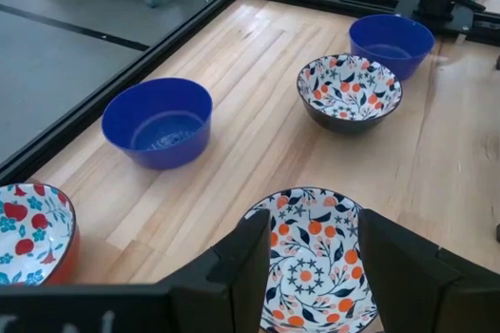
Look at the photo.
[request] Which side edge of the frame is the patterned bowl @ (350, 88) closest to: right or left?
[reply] right
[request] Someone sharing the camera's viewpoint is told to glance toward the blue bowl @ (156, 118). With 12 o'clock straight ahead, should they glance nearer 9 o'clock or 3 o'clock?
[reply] 9 o'clock
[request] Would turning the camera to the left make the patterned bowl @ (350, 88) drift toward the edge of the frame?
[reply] yes
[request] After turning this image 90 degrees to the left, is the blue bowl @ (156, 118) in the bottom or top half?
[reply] bottom
